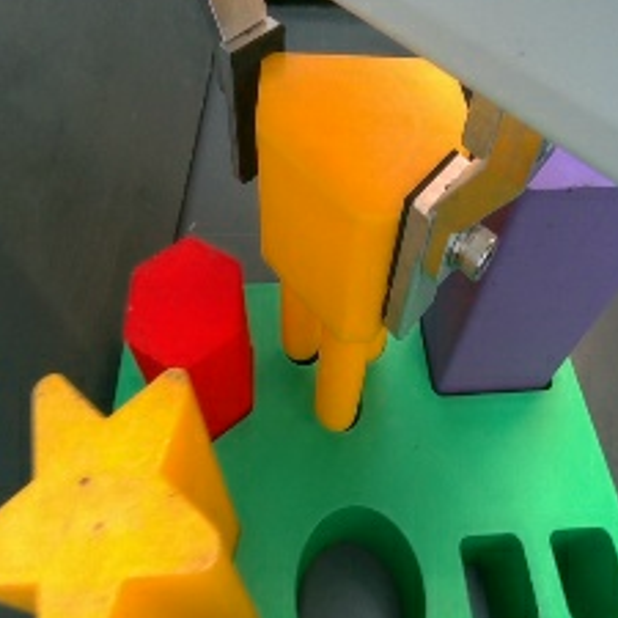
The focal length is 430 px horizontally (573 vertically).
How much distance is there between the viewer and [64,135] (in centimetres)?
25.9

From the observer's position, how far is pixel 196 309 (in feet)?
0.56

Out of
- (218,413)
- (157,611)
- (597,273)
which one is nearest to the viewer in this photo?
(157,611)

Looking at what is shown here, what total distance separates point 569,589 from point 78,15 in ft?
1.29

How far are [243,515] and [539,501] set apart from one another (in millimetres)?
131

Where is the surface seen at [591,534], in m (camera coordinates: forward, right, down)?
(0.190, 0.124, 0.074)

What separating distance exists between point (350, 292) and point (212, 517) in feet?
0.23

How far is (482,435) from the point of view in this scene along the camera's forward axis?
20.4 cm

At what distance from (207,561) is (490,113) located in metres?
0.09

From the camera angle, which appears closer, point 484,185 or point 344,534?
point 484,185

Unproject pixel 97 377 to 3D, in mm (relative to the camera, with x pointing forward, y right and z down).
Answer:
(237, -119, 29)

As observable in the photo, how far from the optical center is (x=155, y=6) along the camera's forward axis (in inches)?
14.16

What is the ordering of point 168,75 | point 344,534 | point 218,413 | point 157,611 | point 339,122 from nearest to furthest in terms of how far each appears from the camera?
1. point 157,611
2. point 339,122
3. point 218,413
4. point 344,534
5. point 168,75

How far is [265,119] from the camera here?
0.431ft

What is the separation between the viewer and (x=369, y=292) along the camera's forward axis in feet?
0.44

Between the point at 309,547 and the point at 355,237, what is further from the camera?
the point at 309,547

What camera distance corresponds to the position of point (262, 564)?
177mm

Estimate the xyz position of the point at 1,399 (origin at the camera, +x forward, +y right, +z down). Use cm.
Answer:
(19.5, -14.4, 3.2)

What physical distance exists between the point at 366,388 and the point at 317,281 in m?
0.08

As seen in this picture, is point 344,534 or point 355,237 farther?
point 344,534

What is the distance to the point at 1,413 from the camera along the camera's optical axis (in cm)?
19.4

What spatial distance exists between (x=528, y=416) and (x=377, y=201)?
14.3cm

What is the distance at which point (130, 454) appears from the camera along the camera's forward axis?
0.302 ft
